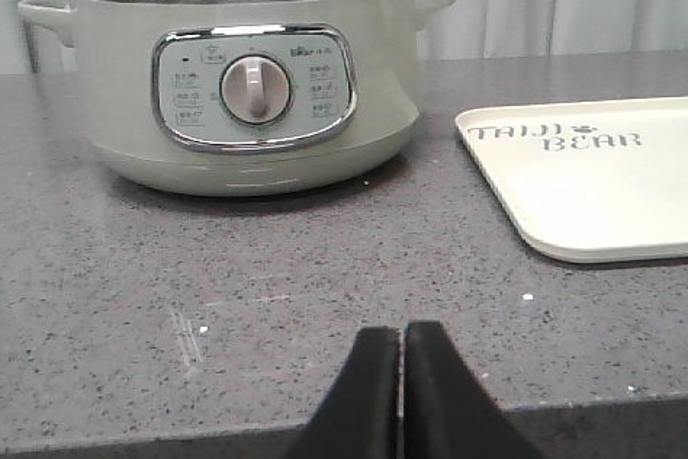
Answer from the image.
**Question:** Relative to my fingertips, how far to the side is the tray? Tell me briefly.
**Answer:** Probably 16.4 cm to the right.

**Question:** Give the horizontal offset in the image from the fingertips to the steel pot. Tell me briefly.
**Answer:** Just about 8.7 cm to the left.

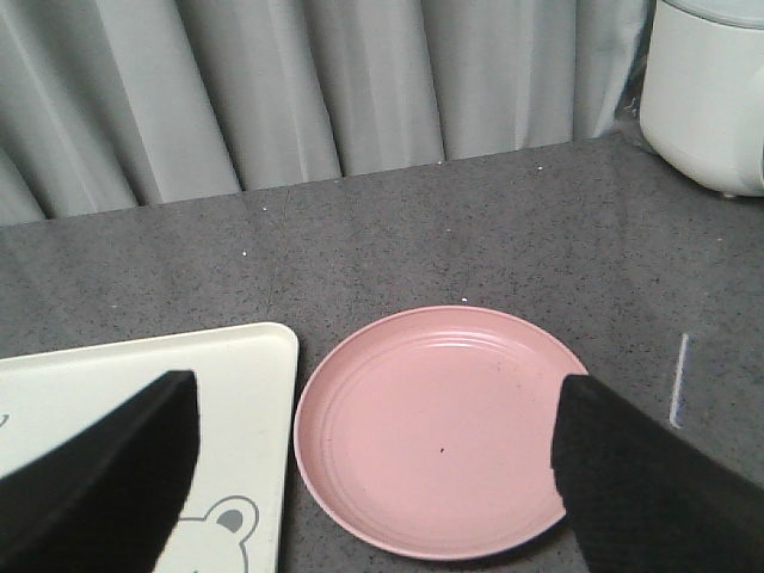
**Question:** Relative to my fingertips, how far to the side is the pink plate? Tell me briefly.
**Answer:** Probably 3.3 cm to the right.

